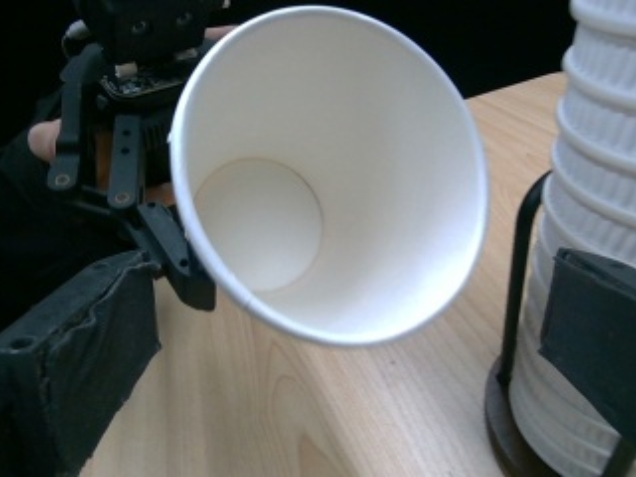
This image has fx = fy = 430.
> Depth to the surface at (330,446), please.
22.7 cm
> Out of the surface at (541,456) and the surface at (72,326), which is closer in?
the surface at (72,326)
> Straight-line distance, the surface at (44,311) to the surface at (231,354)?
23.3 cm
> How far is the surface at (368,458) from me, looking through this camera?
21.9 cm
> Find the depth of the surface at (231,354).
28.9 cm
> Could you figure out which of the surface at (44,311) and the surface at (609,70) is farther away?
the surface at (609,70)
